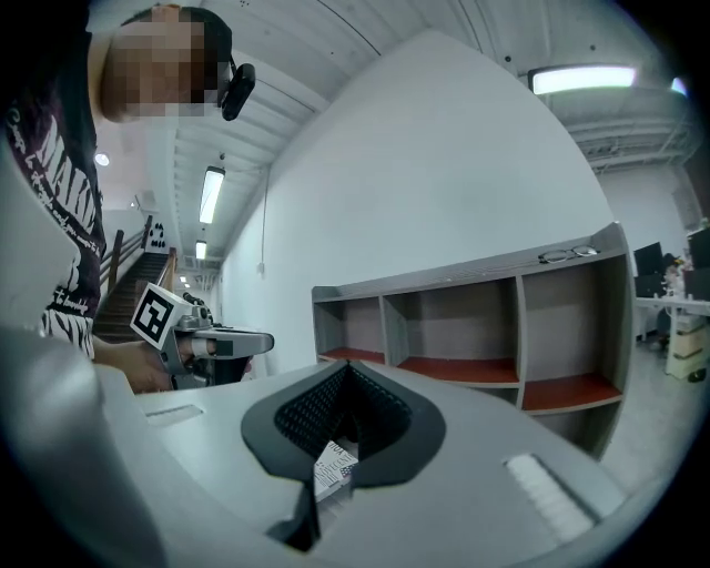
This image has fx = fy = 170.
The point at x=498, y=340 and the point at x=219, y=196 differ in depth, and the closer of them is the point at x=498, y=340.
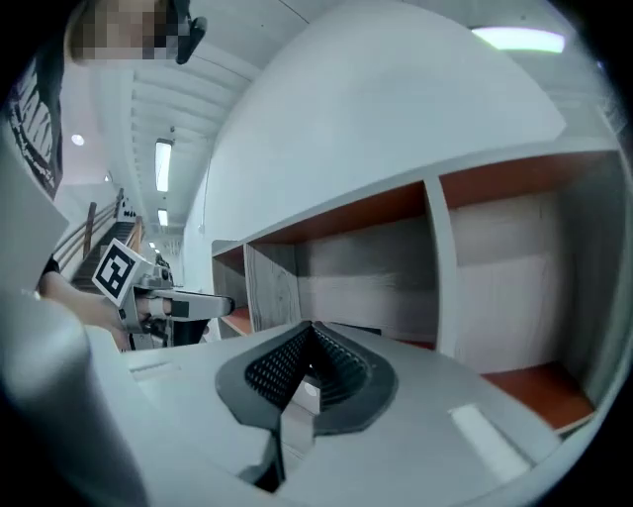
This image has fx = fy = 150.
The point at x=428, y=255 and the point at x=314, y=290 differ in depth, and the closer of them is the point at x=428, y=255.
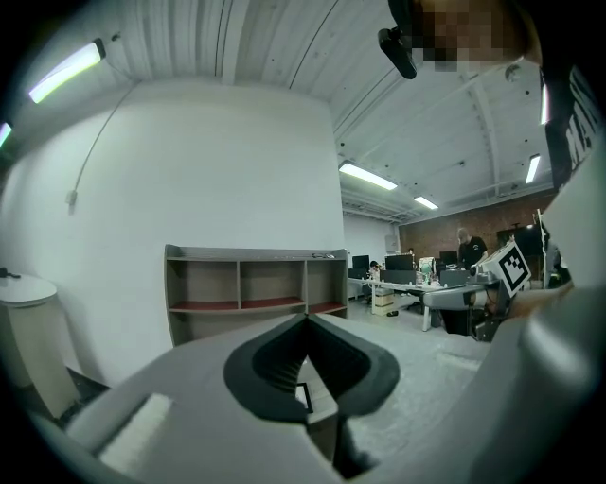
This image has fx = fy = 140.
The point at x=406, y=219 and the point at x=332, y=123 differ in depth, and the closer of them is the point at x=332, y=123.
